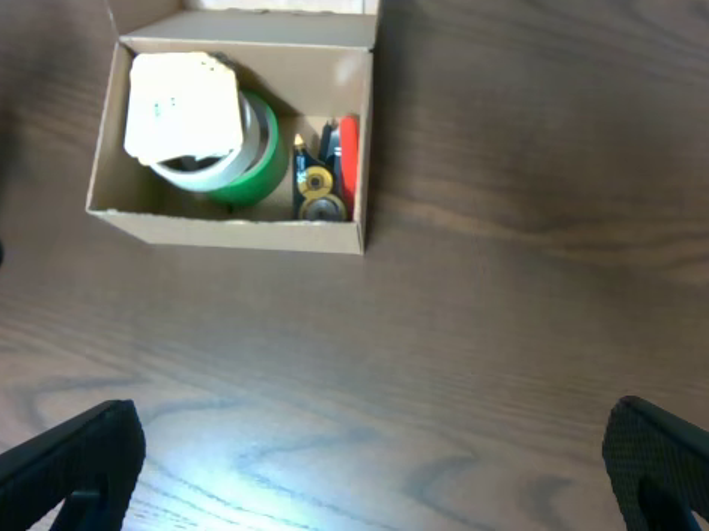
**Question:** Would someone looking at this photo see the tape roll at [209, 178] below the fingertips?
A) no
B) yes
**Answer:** A) no

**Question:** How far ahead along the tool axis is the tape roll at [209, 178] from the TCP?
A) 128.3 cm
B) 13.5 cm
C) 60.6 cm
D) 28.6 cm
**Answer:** D) 28.6 cm

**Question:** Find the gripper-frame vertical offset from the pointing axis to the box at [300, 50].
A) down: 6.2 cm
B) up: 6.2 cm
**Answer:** B) up: 6.2 cm

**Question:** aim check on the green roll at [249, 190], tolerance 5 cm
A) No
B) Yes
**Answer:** A) No

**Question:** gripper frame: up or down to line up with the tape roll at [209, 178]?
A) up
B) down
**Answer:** B) down

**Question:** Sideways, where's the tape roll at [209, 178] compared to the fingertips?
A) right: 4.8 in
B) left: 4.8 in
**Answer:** B) left: 4.8 in

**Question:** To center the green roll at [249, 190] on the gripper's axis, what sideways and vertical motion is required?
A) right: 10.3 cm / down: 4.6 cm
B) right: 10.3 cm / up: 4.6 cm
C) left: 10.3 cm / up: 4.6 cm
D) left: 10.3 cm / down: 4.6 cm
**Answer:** D) left: 10.3 cm / down: 4.6 cm

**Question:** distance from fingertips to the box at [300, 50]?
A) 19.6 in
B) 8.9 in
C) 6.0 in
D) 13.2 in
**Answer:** D) 13.2 in

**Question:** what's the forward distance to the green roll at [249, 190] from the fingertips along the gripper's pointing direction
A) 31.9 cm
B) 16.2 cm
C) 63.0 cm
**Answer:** A) 31.9 cm

